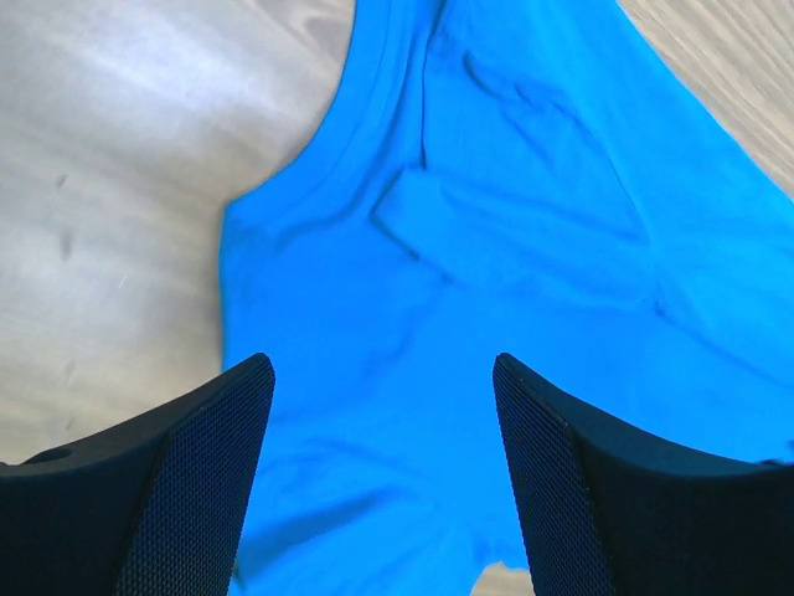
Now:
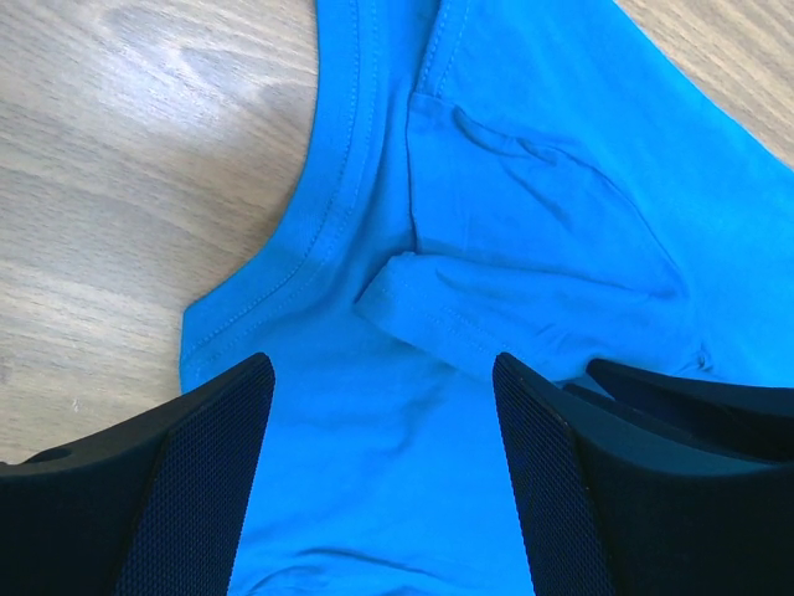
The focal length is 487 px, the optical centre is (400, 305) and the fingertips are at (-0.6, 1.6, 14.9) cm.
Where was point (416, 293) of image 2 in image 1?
[424, 207]
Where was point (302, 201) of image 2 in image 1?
[333, 121]
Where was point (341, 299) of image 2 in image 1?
[361, 206]
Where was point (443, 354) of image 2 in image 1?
[443, 264]
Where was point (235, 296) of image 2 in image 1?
[271, 197]
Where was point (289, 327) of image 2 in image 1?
[315, 228]
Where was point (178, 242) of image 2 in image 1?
[223, 148]
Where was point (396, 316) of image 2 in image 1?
[406, 224]
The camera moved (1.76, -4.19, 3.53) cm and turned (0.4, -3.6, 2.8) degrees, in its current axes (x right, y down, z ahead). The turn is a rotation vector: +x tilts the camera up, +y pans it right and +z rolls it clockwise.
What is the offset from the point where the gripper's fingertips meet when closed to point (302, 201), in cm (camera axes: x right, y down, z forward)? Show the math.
In image 1: (333, 121)
Lens distortion: small
Corrected for the turn = (333, 121) rotated by (-0.4, 3.6, -2.8) degrees = (355, 129)
Shift in y = 129 − 201 = -72 px
Pixels from centre = 129 − 305 = -176 px
Depth = (focal length × move down − pixels from centre × move ahead) ÷ shift = (487 × (-4.19) − (-176) × 3.53) ÷ (-72) = (-2040.53 − (-621.28)) ÷ (-72) = -1419.25 ÷ (-72) = 19.7 cm
Right of the camera = (x − centre x) × depth ÷ focal length = (302 − 400) × 19.7 ÷ 487 = -4.0 cm
Down from the camera = (y − centre y) × depth ÷ focal length = (201 − 305) × 19.7 ÷ 487 = -4.2 cm
Offset = (right, down, depth) − fingertips = (-4.0, -4.2, 19.7) − (-0.6, 1.6, 14.9) = (-3.4, -5.8, 4.8) cm
Would closing now pinch that exact spot? no
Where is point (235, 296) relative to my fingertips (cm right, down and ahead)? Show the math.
In image 1: (271, 197)
Lens distortion: small
Corrected for the turn = (271, 197) rotated by (-0.4, 3.6, -2.8) degrees = (298, 208)
Shift in y = 208 − 296 = -88 px
Pixels from centre = 208 − 305 = -97 px
Depth = (focal length × move down − pixels from centre × move ahead) ÷ shift = (487 × (-4.19) − (-97) × 3.53) ÷ (-88) = (-2040.53 − (-342.41)) ÷ (-88) = -1698.12 ÷ (-88) = 19.3 cm
Right of the camera = (x − centre x) × depth ÷ focal length = (235 − 400) × 19.3 ÷ 487 = -6.5 cm
Down from the camera = (y − centre y) × depth ÷ focal length = (296 − 305) × 19.3 ÷ 487 = -0.4 cm
Offset = (right, down, depth) − fingertips = (-6.5, -0.4, 19.3) − (-0.6, 1.6, 14.9) = (-5.9, -2.0, 4.4) cm
Would closing now pinch that exact spot? no
